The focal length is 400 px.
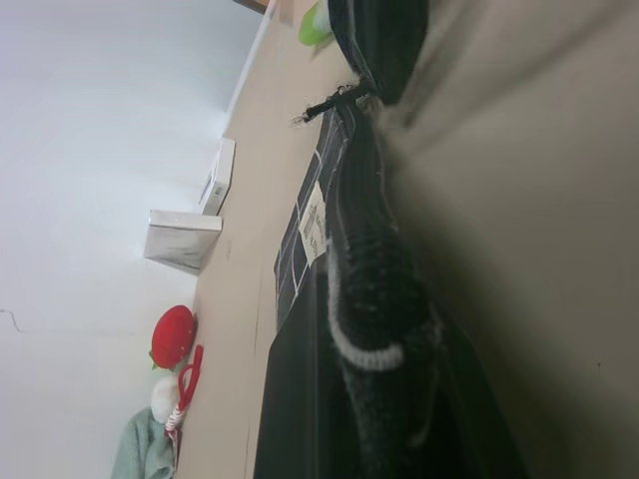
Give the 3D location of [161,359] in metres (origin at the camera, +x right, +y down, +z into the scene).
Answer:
(-0.229, 0.173, 0.569)

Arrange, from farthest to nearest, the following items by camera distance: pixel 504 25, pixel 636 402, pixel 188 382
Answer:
pixel 188 382 → pixel 504 25 → pixel 636 402

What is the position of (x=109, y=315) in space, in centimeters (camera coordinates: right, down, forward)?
(-33.4, 11.9, 62.3)

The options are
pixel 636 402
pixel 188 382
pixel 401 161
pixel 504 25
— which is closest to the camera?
pixel 636 402

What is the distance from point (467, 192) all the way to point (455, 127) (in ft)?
0.093

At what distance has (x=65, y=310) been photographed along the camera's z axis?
1.974 ft

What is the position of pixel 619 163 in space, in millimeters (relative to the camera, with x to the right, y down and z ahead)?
(68, -18, 88)

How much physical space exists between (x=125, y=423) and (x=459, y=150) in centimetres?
61.4

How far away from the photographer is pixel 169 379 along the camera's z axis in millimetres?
562

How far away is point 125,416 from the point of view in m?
0.567

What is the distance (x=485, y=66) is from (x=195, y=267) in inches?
25.67

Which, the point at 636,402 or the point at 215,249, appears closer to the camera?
the point at 636,402

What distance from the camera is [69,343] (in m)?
0.583

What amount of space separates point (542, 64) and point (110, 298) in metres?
0.677

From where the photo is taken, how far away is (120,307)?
635 millimetres

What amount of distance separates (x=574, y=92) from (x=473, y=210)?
41mm

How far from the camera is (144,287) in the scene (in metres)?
0.666

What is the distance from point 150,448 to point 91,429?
10.3cm

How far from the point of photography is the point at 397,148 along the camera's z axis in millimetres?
171

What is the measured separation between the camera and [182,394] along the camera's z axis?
49.9 centimetres

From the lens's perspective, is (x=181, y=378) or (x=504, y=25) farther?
(x=181, y=378)

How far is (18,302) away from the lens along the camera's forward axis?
58.2cm

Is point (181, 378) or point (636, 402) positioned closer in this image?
point (636, 402)
